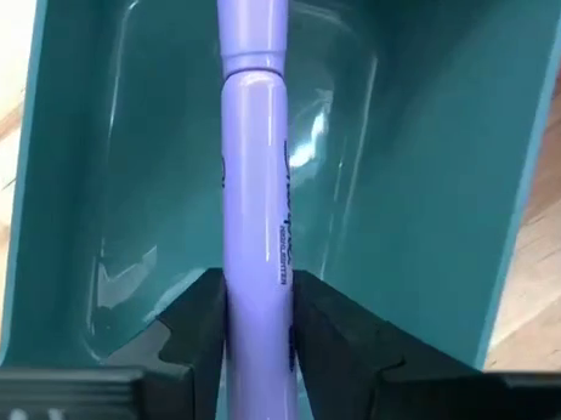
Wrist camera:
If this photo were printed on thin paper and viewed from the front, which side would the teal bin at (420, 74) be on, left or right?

right

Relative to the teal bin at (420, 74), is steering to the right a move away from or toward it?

toward

